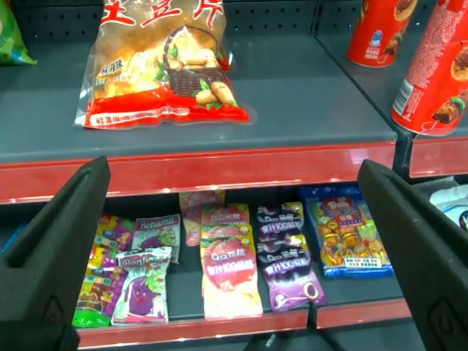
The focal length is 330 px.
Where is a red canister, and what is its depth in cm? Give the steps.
Location: (378, 20)
Endpoints: (358, 23), (402, 36)
Span in pixels = √((402 - 358)² + (36 - 23)²) = 46 px
Real span ≈ 5.9 cm
Depth = focal length × real span / span in pixels = 330 × 5.9 / 46 = 42.3 cm
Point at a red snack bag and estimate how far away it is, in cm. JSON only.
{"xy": [156, 80], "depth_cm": 33.5}
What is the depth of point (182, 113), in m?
0.349
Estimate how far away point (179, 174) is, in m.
0.323
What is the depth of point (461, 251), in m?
0.082
